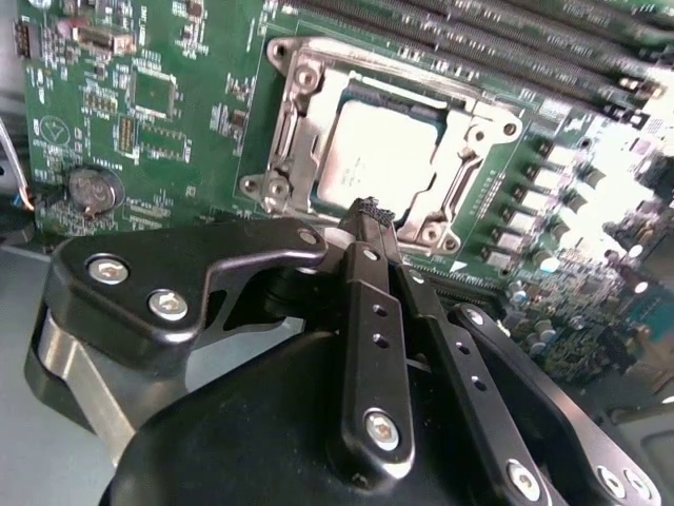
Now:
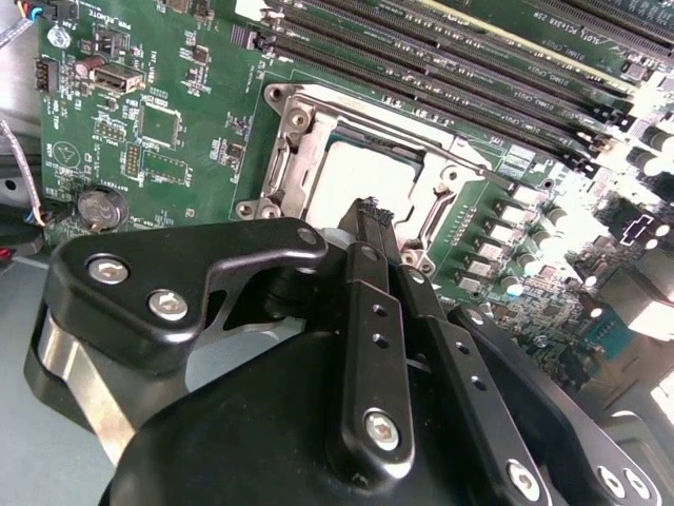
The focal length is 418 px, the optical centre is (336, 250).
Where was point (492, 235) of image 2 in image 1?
[523, 203]
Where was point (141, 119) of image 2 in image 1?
[133, 87]
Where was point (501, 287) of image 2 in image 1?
[533, 263]
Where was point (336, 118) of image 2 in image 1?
[348, 75]
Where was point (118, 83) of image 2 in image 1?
[105, 43]
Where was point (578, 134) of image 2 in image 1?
[621, 81]
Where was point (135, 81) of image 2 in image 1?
[124, 42]
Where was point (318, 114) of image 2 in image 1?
[328, 71]
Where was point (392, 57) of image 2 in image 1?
[409, 1]
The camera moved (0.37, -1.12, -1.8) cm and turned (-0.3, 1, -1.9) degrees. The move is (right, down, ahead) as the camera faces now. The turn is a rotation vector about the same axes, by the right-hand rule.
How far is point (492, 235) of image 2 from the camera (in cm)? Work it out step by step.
Match in image 1: (523, 203)
Lens distortion: small
With the camera's turn undone = (523, 203) rotated by (0.3, -1, 1.9) degrees = (516, 207)
Disparity in y = 207 - 235 = -28 px
Pixels from centre = 207 - 250 = -43 px
Depth = (focal length * move down - pixels from centre * move ahead) / disparity = (418 * (-1.12) - (-43) * (-1.8)) / (-28) = (-468.16 - 77.4) / (-28) = -545.56 / (-28) = 19.5 cm
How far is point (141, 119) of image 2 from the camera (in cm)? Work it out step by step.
Match in image 1: (133, 87)
Lens distortion: small
With the camera's turn undone = (133, 87) rotated by (0.3, -1, 1.9) degrees = (129, 76)
Disparity in y = 76 - 119 = -43 px
Pixels from centre = 76 - 250 = -174 px
Depth = (focal length * move down - pixels from centre * move ahead) / disparity = (418 * (-1.12) - (-174) * (-1.8)) / (-43) = (-468.16 - 313.2) / (-43) = -781.36 / (-43) = 18.2 cm
